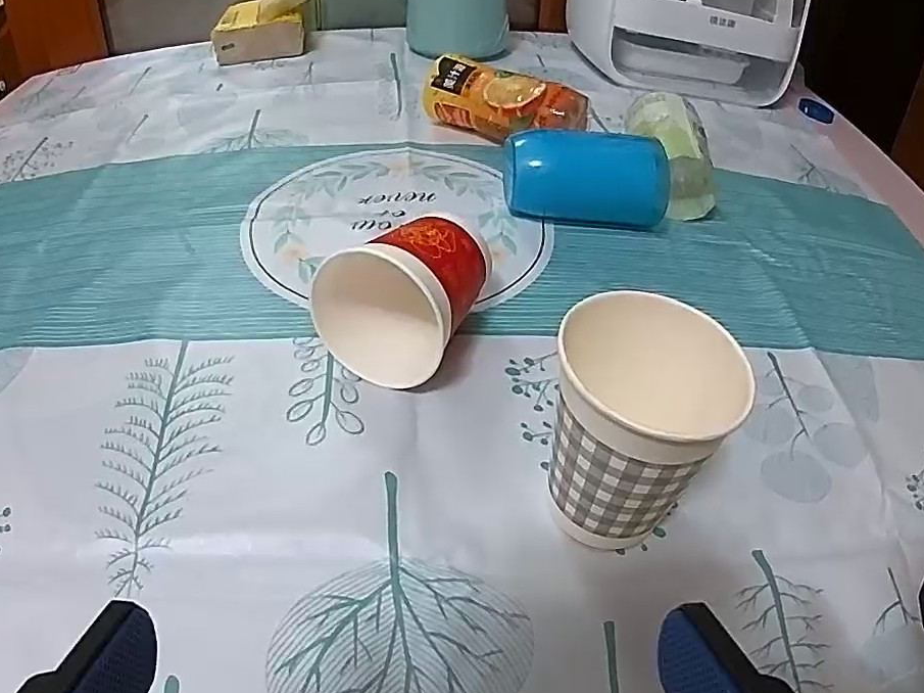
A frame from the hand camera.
Spin the picture a full turn in its own plane. Which side of the grey checked paper cup near (655, 384) is the red paper cup near (389, 302) on then, right or left?
Answer:
Left.
Which way, rightward or leftward in the camera's view, must the grey checked paper cup near (655, 384) be slid to knock into the red paper cup near (389, 302)?
Answer:
Leftward.
